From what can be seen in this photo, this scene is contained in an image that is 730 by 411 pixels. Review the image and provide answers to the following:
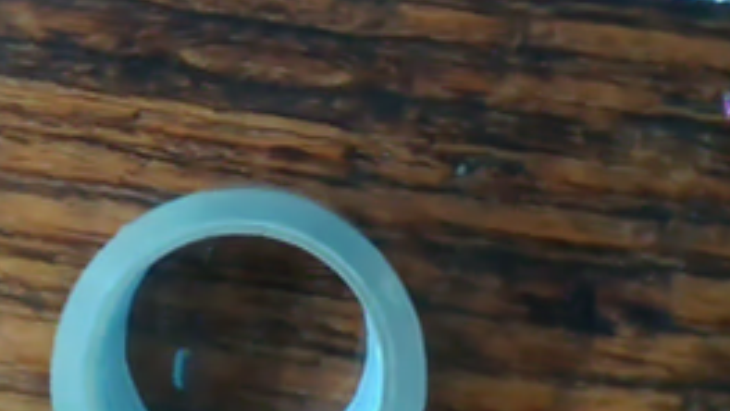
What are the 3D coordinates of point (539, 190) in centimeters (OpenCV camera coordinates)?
(5.4, -0.5, 39.4)

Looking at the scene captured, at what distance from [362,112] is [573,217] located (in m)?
0.074

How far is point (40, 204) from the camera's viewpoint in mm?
385

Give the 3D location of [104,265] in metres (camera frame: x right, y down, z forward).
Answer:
(-0.068, 0.016, 0.325)

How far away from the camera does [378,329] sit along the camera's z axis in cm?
33.6

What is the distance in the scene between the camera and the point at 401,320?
335 mm

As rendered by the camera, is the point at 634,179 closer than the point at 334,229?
No

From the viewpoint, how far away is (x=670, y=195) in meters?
0.396

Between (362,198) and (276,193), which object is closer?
(276,193)

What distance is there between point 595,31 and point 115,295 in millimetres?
170

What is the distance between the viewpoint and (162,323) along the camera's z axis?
389mm

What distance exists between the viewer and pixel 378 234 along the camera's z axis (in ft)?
1.284

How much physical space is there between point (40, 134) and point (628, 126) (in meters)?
0.183

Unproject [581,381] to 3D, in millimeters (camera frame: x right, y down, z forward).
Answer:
(67, 55, 397)

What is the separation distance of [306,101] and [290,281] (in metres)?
0.057

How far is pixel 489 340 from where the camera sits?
0.395m

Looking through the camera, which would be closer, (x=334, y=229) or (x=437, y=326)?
(x=334, y=229)

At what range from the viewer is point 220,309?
390 millimetres

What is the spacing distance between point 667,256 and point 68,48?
19.7 cm

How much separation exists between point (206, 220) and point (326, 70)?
8.2 cm

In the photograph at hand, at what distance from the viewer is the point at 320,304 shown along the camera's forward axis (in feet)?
1.285
